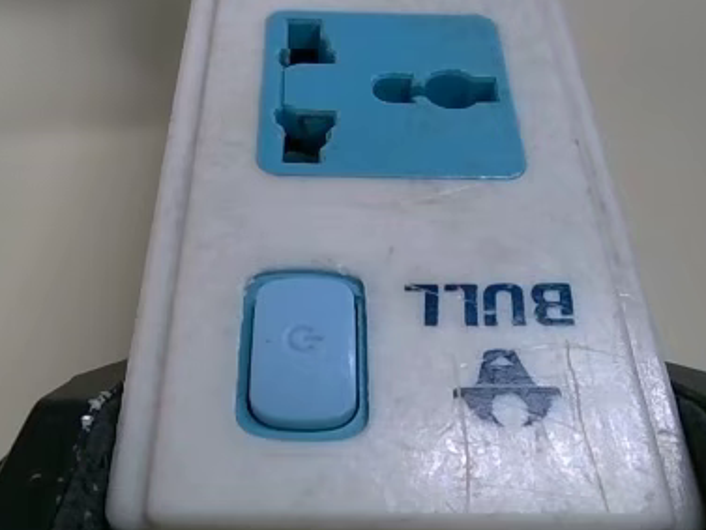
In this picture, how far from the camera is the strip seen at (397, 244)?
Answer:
84 millimetres
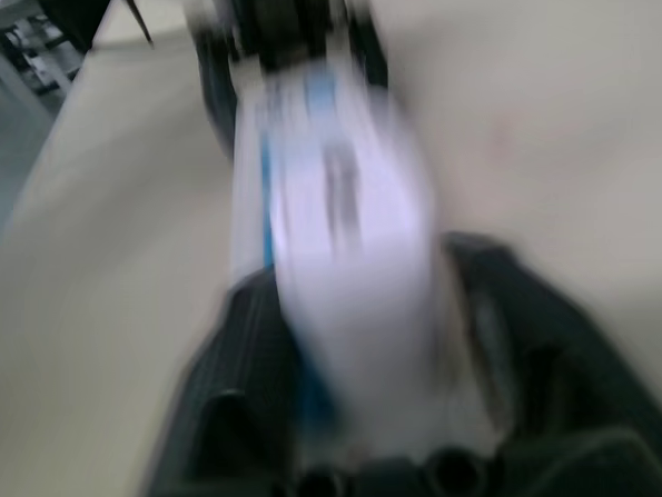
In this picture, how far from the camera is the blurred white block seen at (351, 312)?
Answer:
74 millimetres
